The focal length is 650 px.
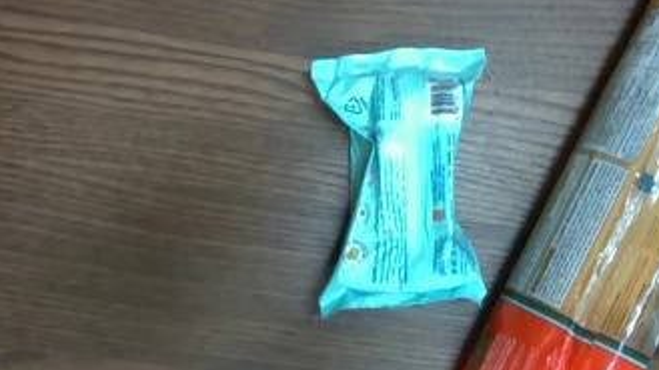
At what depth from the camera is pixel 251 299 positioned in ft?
1.085

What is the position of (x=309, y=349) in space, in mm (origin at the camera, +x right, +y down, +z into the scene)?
(-10, 84, 330)

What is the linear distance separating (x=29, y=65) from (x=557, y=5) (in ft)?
0.881

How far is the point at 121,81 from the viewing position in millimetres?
336

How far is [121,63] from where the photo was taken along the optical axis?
1.103ft

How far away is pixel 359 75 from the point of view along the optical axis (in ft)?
1.036

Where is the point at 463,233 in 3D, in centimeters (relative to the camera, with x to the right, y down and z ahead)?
(6.5, 2.3, 31.0)

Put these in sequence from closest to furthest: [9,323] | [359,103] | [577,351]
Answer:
1. [577,351]
2. [359,103]
3. [9,323]

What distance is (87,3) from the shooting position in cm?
33.8

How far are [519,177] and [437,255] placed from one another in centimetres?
7.2

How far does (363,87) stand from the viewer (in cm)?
31.1

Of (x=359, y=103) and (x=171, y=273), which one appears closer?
(x=359, y=103)

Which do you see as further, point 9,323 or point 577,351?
point 9,323

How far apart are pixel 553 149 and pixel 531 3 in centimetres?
7.8

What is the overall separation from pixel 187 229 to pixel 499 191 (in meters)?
0.160

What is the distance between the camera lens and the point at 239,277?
33.1 cm

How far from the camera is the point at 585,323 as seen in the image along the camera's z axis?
0.929 feet

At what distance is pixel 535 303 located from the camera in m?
0.296

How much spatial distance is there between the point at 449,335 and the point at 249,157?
5.40 inches

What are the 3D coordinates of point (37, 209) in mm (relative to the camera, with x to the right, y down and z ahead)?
(-141, 12, 332)

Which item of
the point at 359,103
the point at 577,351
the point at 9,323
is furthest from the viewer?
the point at 9,323

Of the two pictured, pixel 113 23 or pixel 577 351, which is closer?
pixel 577 351

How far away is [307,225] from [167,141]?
8.1cm
